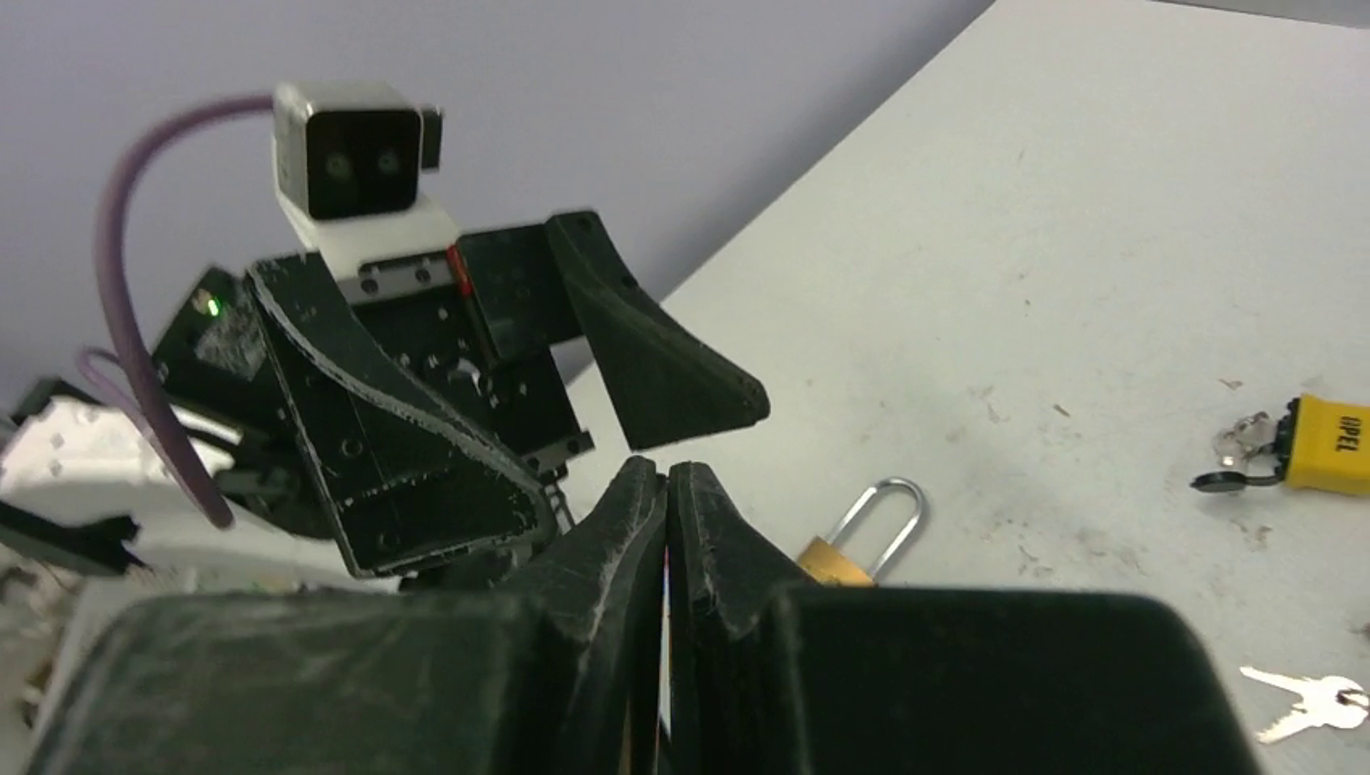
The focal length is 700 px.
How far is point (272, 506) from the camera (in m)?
0.34
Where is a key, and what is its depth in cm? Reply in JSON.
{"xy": [1333, 701], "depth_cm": 32.1}
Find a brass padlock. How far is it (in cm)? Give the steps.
Pixel: (834, 561)
Edges: (846, 513), (891, 558)
Apparent size = √((891 − 846)² + (558 − 513)²) = 64 px
Physical size ≈ 4.5 cm
Distance from the camera = focal length × physical size ÷ apparent size = 700 × 4.5 ÷ 64 = 49.2 cm
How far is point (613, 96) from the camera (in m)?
0.66
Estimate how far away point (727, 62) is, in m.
0.69
